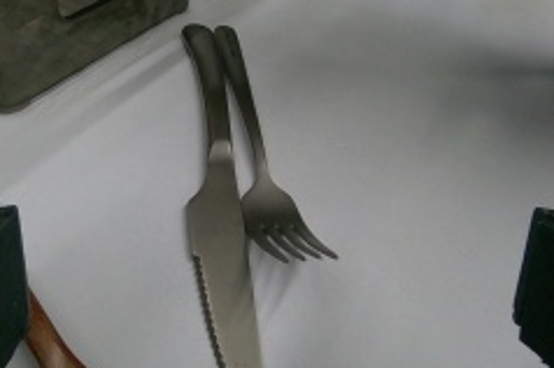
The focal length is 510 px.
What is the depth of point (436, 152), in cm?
24.9
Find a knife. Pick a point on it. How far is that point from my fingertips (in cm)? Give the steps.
Where the fingertips would meet: pixel (268, 224), depth ≈ 11.4 cm
Knife: pixel (212, 213), depth ≈ 19.5 cm
Forward = object depth - fingertip depth = 19.5 - 11.4 = 8.1 cm
Right of the fingertips ≈ -1.5 cm
Down from the fingertips ≈ 0.1 cm
Total distance = sqrt(forward^2 + right^2 + down^2) = sqrt(8.1^2 + (-1.5)^2 + 0.1^2) = 8.2 cm
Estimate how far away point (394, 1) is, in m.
0.370
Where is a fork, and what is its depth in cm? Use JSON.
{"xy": [278, 231], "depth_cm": 19.3}
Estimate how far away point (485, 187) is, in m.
0.236
